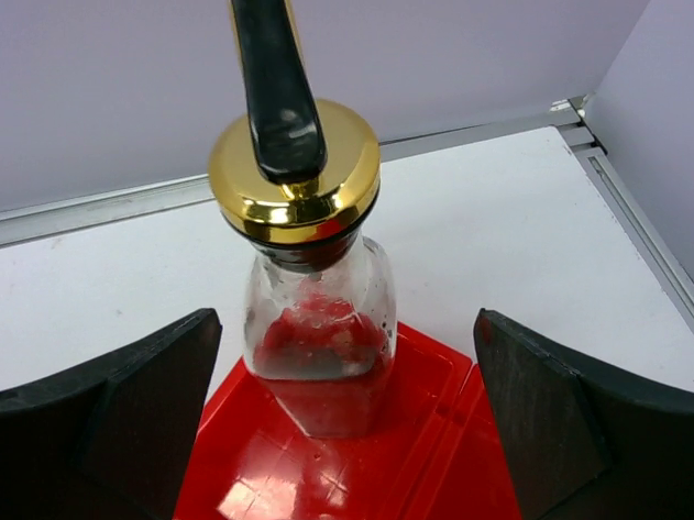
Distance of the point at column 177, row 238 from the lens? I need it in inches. 15.0
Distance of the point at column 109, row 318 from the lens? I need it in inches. 13.7
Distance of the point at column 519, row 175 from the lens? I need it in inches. 16.1
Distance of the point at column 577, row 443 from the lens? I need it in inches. 3.2
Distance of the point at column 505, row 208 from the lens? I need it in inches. 15.4
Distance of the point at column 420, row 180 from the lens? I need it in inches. 16.0
